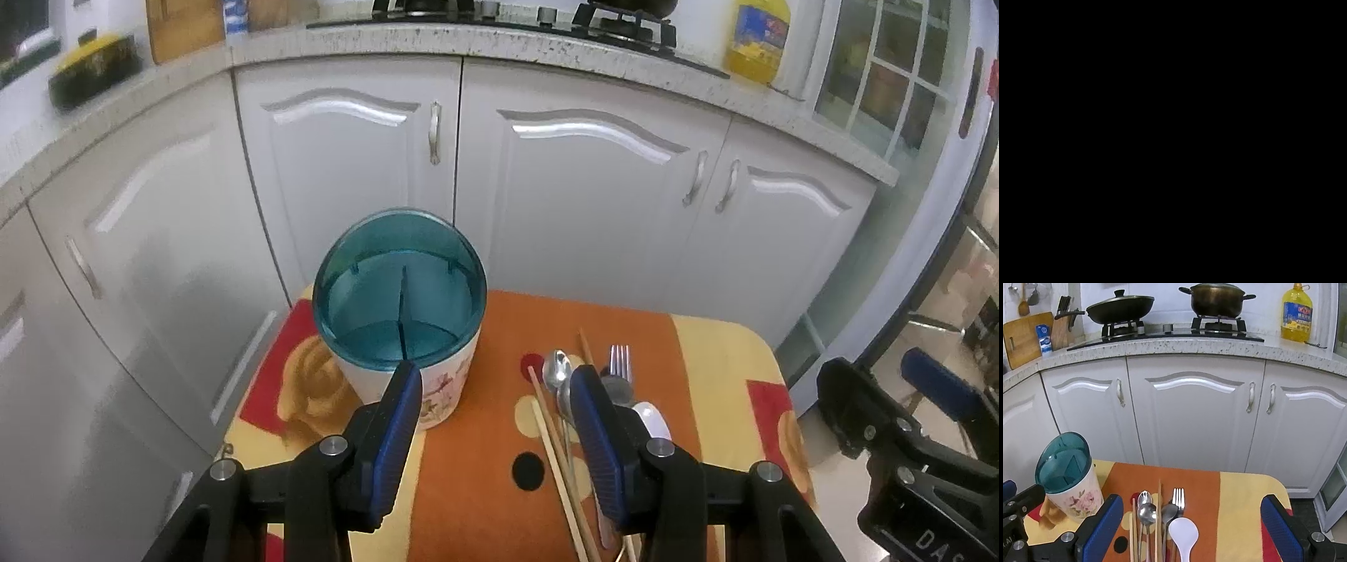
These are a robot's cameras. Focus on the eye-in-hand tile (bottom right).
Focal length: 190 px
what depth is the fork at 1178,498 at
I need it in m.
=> 0.36 metres.
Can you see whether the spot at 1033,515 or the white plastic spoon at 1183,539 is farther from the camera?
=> The spot at 1033,515.
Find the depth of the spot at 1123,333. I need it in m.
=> 0.82 metres.
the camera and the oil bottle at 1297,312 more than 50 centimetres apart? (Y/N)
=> Y.
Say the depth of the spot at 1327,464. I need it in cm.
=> 66 centimetres.
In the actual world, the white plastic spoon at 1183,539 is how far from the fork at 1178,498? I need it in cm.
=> 9 centimetres.
